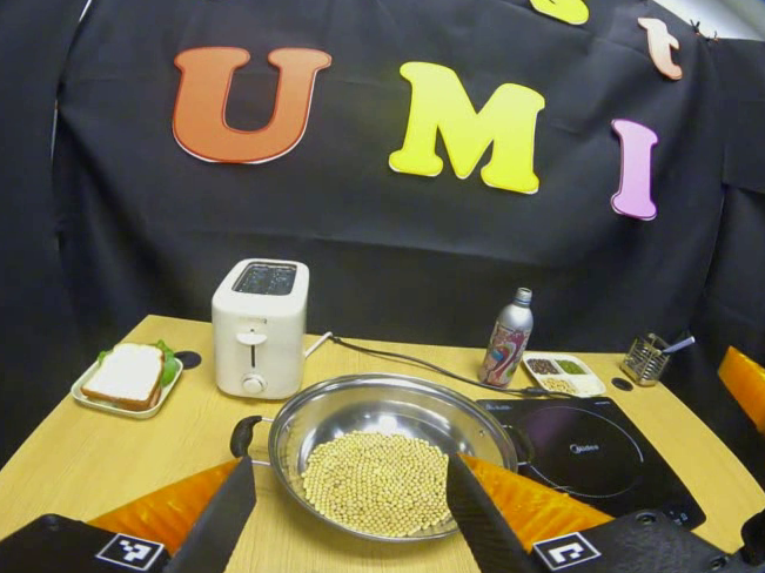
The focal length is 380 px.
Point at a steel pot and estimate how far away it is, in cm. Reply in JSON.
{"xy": [380, 400], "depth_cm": 43.7}
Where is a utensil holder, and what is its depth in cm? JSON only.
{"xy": [646, 356], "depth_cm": 57.4}
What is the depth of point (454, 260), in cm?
75.4
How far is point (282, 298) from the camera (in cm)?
45.6
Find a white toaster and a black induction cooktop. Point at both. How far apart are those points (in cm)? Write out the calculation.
White toaster: at (260, 327), depth: about 43.1 cm
Black induction cooktop: at (597, 450), depth: about 36.5 cm
Difference in the image plane: about 44.7 cm
Depth difference = 43.1 - 36.5 = 6.6 cm
Distance = sqrt(difference in the image plane^2 + depth difference^2) = sqrt(44.7^2 + 6.6^2) = 45.2 cm
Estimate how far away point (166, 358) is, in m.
0.47
